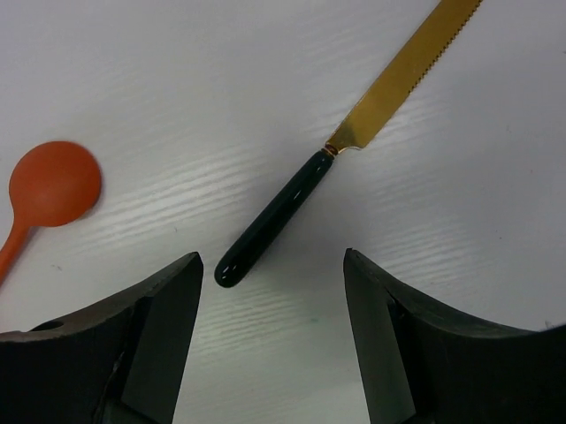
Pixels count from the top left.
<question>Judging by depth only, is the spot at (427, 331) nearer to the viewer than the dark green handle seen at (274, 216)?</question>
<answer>Yes</answer>
